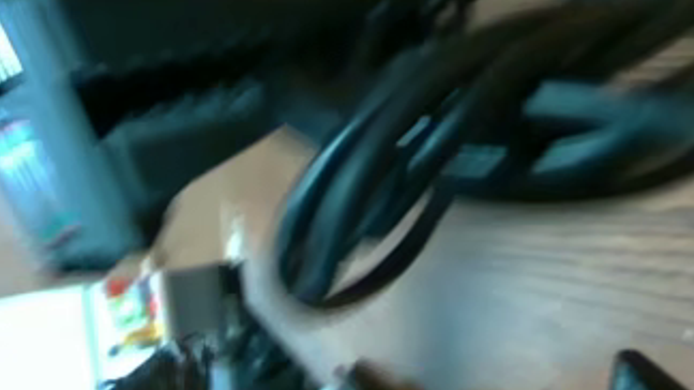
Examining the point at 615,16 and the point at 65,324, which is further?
the point at 65,324

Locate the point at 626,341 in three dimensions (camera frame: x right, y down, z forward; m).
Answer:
(0.102, 0.053, 0.249)

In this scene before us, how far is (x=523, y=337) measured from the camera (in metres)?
0.313

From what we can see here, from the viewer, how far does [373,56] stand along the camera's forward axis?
15.0 centimetres

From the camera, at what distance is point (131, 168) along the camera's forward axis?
15.2cm

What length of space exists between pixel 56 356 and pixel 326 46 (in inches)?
158.33

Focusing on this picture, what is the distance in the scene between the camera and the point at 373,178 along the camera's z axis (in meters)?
0.120

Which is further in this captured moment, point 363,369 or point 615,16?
point 363,369

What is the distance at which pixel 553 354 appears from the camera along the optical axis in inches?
11.55

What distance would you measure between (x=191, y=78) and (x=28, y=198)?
0.045m

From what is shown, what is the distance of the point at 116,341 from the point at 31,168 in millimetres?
3850

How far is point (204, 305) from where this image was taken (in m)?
3.694

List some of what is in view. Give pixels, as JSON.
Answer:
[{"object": "coiled cables", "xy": [572, 86]}]

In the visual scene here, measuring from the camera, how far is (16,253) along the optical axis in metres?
0.835

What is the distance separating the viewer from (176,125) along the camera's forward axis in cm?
14.8

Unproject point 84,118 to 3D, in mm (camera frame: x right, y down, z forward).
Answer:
(-53, -16, 145)

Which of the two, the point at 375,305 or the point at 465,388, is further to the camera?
the point at 375,305

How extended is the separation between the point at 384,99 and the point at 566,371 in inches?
8.15
